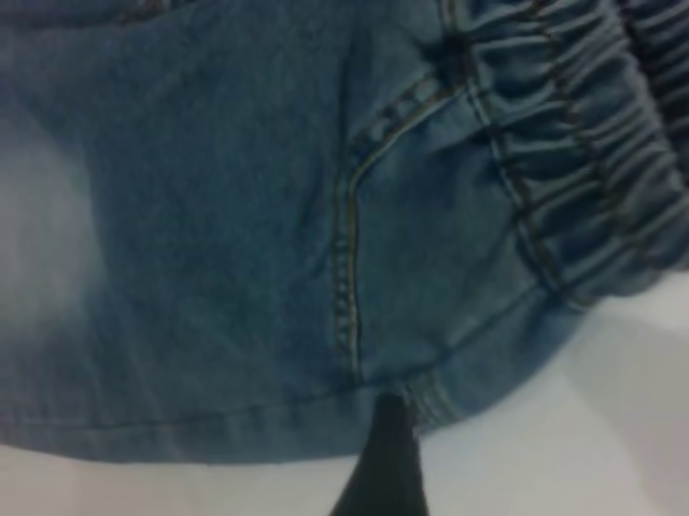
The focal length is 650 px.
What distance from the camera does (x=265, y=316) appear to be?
250 mm

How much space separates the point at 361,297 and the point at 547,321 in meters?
0.063

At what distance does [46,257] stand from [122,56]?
11.6 cm

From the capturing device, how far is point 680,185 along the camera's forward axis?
0.530 feet

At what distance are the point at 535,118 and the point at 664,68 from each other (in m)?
0.033

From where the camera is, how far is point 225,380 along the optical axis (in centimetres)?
26.6

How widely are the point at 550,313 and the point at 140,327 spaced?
0.185 meters

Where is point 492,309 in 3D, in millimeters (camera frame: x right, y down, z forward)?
(45, 13, 193)

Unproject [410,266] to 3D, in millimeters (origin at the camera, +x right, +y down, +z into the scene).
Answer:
(23, 1, 209)

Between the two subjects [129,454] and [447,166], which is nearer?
[447,166]

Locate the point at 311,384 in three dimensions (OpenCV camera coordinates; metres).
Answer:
(-0.010, 0.044, 0.239)

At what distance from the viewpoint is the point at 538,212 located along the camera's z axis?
0.593ft

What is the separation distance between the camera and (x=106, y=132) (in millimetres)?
291

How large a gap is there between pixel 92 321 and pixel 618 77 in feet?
0.825

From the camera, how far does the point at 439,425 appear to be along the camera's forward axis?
210 millimetres

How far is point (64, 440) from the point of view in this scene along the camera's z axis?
0.341 m

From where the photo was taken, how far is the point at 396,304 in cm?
21.3

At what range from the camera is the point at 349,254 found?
223 millimetres

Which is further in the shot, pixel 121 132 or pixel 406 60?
pixel 121 132

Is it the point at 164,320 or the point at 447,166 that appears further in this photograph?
the point at 164,320

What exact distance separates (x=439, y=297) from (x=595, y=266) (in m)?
0.048
